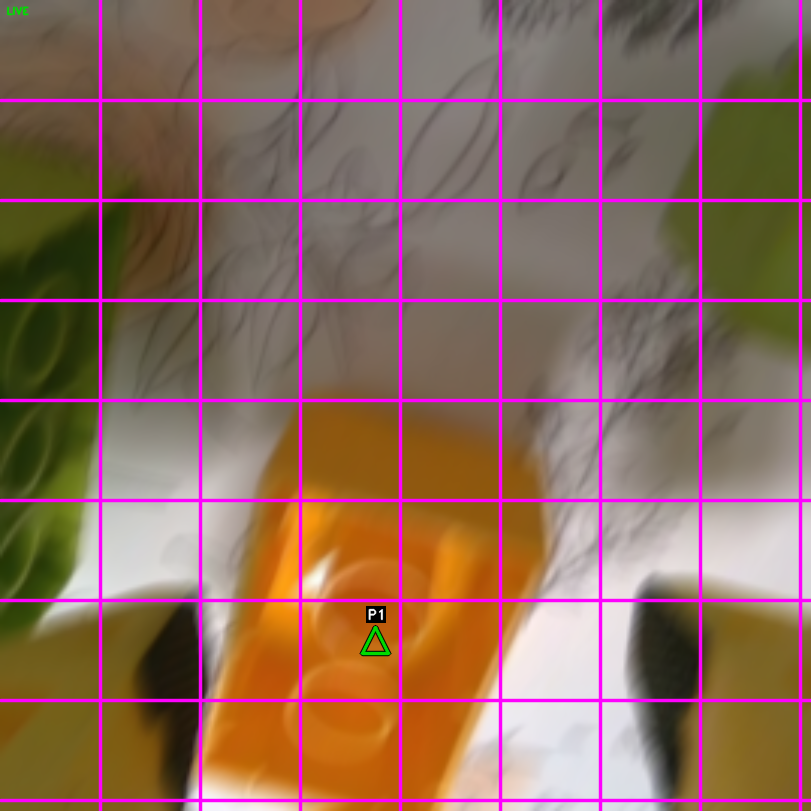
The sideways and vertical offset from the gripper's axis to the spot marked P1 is 0.006 m to the left and 0.007 m down.
